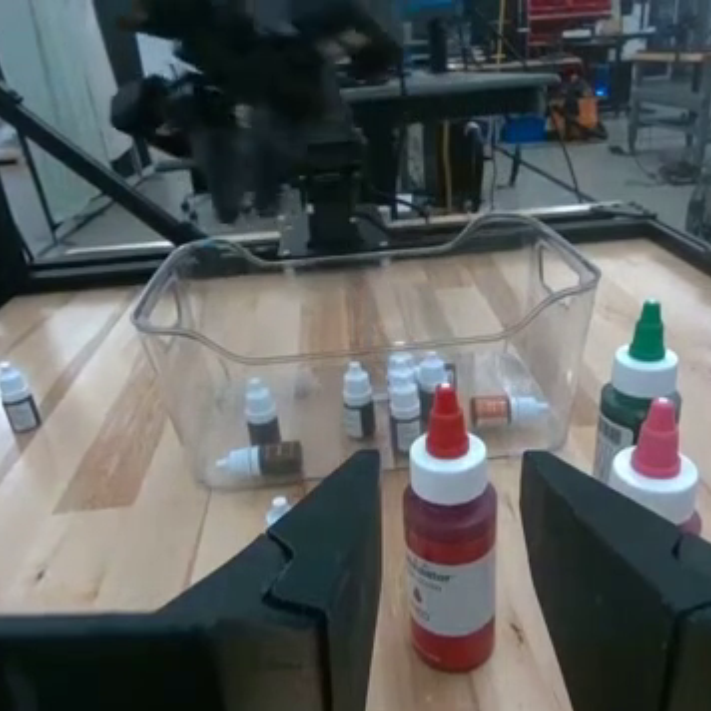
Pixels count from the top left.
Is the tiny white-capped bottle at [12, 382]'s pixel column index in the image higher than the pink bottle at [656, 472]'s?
no
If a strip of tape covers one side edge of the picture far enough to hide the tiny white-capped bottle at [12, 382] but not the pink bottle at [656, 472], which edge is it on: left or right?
left
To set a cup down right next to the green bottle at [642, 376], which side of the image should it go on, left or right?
right
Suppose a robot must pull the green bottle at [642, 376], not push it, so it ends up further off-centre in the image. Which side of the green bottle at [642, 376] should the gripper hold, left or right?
right
